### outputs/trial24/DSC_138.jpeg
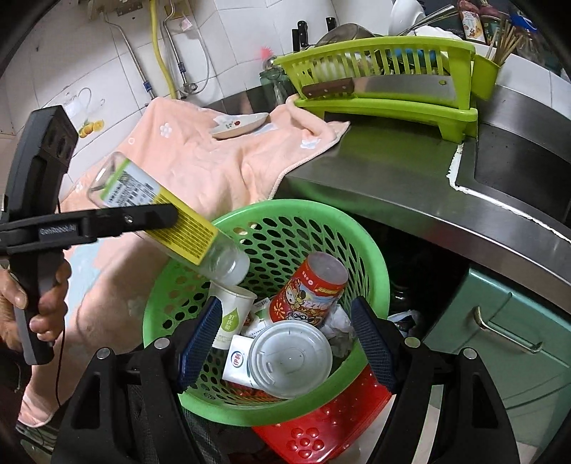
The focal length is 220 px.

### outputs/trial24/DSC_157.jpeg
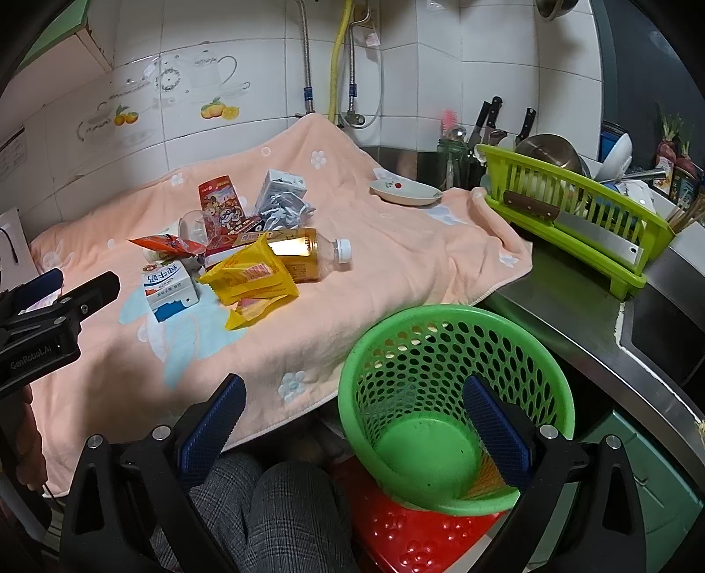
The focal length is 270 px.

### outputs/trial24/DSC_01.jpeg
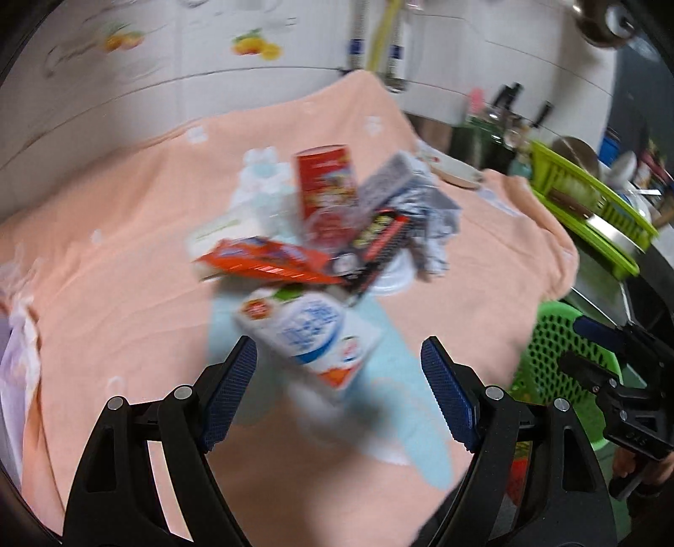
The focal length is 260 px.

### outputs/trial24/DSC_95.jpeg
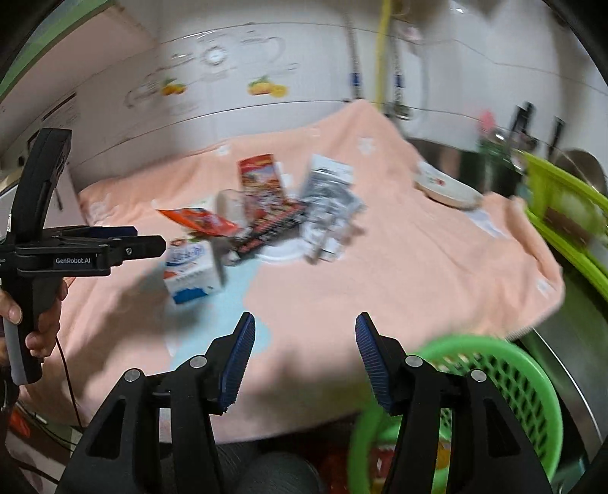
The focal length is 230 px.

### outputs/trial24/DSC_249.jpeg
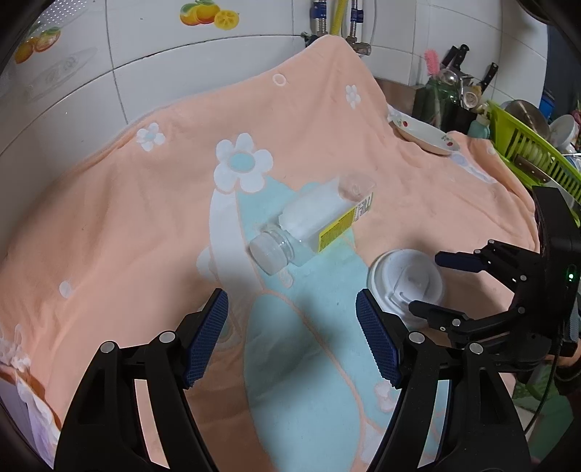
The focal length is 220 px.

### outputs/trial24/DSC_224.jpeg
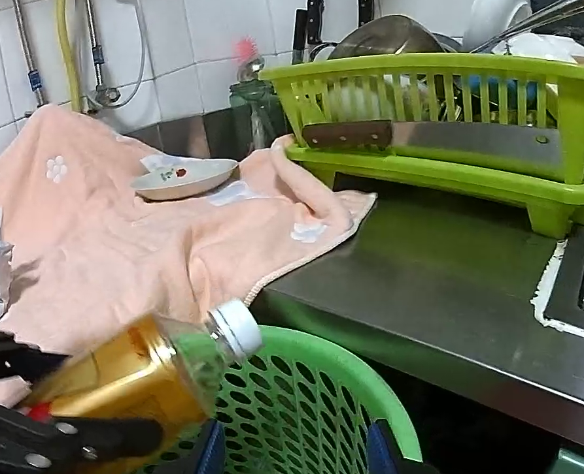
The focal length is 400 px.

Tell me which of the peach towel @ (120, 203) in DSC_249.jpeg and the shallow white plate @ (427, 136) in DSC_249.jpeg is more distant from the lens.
shallow white plate
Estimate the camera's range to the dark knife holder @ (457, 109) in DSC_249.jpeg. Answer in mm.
464
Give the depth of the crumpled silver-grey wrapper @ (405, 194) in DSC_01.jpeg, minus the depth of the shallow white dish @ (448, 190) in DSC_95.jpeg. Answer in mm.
-208
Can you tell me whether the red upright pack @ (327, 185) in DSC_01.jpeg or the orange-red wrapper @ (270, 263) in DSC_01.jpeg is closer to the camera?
orange-red wrapper
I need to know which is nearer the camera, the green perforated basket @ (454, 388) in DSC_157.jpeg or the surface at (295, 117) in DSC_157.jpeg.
green perforated basket @ (454, 388) in DSC_157.jpeg
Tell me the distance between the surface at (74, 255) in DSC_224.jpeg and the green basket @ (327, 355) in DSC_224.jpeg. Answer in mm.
354
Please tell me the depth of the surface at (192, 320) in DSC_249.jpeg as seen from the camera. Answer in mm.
85
